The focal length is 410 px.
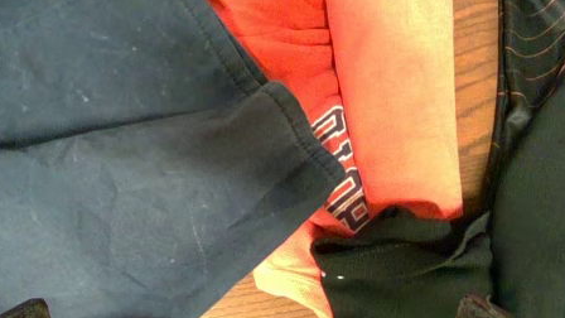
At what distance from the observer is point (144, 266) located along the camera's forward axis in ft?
0.850

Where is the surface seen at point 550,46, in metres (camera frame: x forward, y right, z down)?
(0.337, 0.206, -0.087)

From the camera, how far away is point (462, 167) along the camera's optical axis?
31.4 cm

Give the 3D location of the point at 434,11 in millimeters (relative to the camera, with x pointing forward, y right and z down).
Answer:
(314, 110, -107)

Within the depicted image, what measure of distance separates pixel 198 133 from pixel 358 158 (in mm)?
113

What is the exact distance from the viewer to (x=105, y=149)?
0.269 metres

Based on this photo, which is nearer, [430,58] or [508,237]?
[508,237]

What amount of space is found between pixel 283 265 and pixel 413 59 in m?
0.172

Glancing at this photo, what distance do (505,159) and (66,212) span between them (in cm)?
30.7

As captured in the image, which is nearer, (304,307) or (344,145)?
(304,307)

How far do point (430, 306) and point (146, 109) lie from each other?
0.227m

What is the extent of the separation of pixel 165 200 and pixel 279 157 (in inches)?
3.22

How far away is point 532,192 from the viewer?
0.289m

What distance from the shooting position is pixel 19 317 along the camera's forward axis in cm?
7.6

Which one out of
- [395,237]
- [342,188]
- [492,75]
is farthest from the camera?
[492,75]

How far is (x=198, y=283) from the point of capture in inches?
10.36

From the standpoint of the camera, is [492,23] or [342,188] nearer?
[342,188]

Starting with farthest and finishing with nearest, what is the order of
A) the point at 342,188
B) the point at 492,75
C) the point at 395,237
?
the point at 492,75 → the point at 342,188 → the point at 395,237

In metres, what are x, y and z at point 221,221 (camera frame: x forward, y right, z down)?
(0.273, -0.042, 0.042)

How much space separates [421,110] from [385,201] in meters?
0.071

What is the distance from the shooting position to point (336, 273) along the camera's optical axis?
253 millimetres

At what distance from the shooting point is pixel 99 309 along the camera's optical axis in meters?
0.248

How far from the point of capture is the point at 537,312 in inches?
10.48
